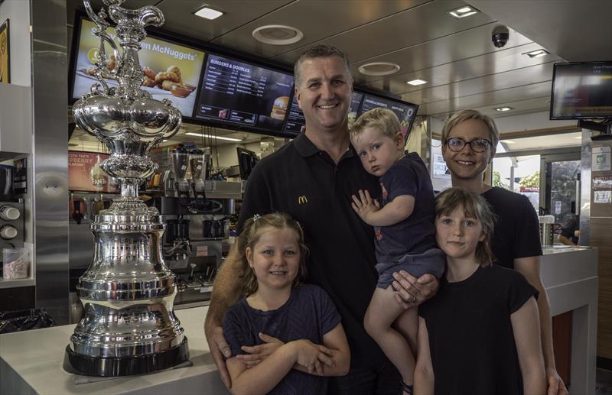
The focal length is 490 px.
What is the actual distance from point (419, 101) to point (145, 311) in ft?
20.7

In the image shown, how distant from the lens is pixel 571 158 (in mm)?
8117

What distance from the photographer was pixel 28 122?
3332 mm

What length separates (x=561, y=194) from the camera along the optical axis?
27.1 feet

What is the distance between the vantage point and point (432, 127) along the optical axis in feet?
26.9

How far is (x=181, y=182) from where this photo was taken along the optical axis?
13.9 ft

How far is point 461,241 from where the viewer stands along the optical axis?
1.64 meters

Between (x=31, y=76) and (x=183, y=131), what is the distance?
282 centimetres

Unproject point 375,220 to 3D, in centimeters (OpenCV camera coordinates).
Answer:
(23, 8, 163)

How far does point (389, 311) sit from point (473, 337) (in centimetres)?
30

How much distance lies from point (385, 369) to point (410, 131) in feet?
19.0

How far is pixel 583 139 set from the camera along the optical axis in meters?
5.36

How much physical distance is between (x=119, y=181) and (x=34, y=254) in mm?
2328

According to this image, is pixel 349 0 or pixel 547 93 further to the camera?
pixel 547 93

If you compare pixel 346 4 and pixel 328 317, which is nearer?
pixel 328 317

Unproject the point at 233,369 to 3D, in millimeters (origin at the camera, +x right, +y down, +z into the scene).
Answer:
(-203, 482, 1376)

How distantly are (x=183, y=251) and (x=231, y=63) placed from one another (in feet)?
6.03

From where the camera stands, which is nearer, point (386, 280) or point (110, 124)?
point (110, 124)

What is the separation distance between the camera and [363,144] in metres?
1.75

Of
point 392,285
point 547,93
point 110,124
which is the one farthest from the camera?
point 547,93

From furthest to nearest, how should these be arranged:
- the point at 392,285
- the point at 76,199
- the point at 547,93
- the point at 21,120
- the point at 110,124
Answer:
the point at 547,93 > the point at 76,199 > the point at 21,120 > the point at 392,285 > the point at 110,124

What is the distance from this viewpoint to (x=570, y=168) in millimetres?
8203

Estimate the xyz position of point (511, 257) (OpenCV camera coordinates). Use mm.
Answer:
(773, 228, 1849)
